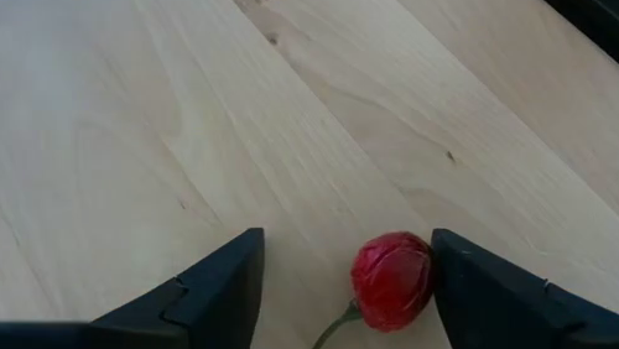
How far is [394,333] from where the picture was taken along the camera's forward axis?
10.0cm

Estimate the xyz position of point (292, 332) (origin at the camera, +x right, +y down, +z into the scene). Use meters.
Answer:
(-0.004, 0.040, 0.101)

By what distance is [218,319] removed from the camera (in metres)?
0.069

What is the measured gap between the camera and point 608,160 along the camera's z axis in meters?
0.120

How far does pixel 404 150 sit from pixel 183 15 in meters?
0.085

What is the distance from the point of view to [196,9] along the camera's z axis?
13.4 centimetres

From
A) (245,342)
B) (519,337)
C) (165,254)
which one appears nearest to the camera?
(519,337)

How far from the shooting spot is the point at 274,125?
120 millimetres

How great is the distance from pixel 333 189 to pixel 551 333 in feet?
0.216

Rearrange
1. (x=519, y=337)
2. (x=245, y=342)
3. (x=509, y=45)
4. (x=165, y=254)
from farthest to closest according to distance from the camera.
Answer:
(x=509, y=45)
(x=165, y=254)
(x=245, y=342)
(x=519, y=337)

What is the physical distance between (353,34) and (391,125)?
0.035 metres

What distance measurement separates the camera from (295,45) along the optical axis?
5.13 inches

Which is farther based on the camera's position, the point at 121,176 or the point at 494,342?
the point at 121,176

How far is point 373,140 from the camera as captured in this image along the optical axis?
0.392 ft

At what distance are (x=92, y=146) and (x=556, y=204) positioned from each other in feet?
0.445

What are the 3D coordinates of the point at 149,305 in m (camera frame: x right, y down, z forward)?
(-0.026, 0.021, 0.064)

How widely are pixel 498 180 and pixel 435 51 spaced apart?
4.7 centimetres

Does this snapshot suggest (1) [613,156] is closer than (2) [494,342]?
No

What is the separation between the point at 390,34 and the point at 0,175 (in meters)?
0.125

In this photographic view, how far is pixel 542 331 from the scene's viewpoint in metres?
0.060

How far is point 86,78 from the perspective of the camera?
0.407 feet

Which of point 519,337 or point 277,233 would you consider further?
point 277,233

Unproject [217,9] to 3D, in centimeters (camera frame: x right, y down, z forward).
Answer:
(-3.1, -5.5, 13.4)
